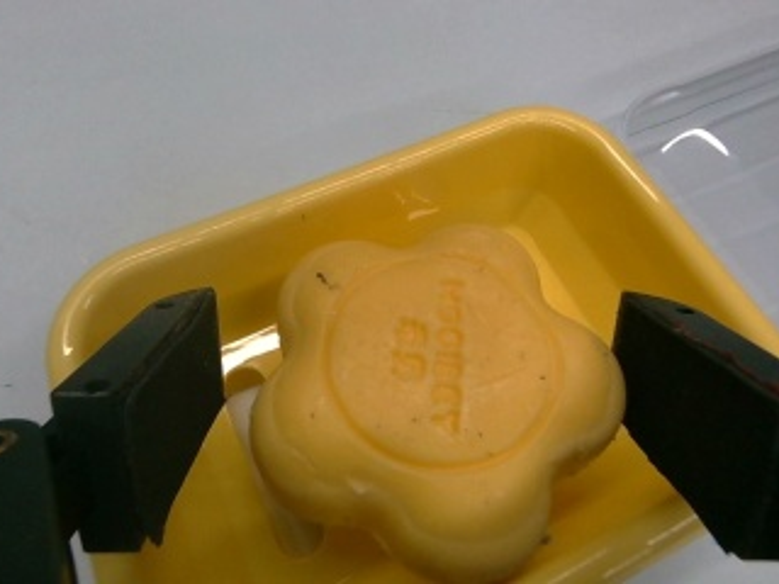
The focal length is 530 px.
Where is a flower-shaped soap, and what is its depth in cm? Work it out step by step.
Position in the image: (444, 392)
Edges: (282, 318), (586, 460)
Apparent span = √((586 − 282)² + (460 − 318)²) = 336 px
Actual span ≈ 5.6 cm
Distance = focal length × actual span ÷ apparent span = 530 × 5.6 ÷ 336 = 8.8 cm
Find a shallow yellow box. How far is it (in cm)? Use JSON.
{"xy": [529, 173], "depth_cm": 13.0}
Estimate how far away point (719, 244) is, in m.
0.150
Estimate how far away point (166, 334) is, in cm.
7.6
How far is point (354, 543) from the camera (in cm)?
11.1
